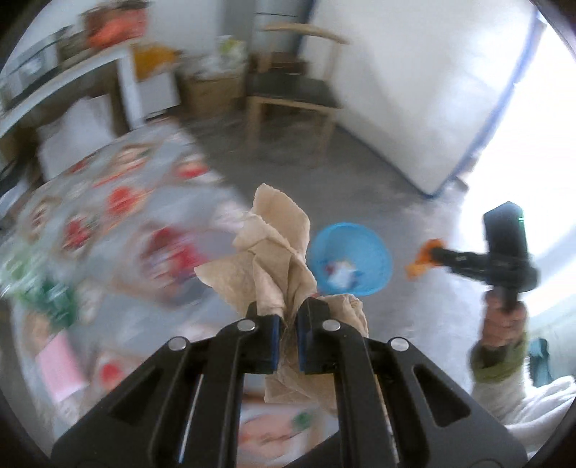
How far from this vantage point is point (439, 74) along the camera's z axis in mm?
780

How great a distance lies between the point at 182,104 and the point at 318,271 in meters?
1.62

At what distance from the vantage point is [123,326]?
22.6 centimetres

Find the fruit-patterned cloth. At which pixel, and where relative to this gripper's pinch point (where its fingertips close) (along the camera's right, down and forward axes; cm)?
(108, 223), offset (-33.8, -4.5, 18.0)

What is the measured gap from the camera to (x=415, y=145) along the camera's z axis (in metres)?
1.14

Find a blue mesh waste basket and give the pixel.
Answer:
[351,263]

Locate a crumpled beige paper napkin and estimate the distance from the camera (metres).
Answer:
(274, 252), 0.119 metres

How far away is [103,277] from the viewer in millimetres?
257

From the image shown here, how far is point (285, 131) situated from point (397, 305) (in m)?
1.23

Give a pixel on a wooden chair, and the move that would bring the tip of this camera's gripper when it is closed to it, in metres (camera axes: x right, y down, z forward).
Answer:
(295, 90), offset (0.030, -0.686, 0.762)

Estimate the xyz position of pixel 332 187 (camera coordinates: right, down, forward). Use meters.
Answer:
(0.226, -0.219, 1.141)

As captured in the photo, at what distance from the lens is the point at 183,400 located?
0.05 m

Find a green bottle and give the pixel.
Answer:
(50, 299)

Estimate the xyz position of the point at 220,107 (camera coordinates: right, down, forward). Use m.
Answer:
(-0.488, -0.864, 1.341)

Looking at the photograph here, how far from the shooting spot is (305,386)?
9.4 cm

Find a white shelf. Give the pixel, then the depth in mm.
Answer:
[130, 85], 835 mm

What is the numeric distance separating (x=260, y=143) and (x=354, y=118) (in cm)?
69.9

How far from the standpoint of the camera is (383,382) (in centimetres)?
6.3

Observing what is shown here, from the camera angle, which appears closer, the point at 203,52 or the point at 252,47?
the point at 252,47

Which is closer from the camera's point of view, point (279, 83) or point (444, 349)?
point (444, 349)

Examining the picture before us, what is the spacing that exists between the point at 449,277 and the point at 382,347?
1.21 meters

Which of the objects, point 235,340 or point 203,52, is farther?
point 203,52

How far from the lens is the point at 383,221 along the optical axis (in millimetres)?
1063
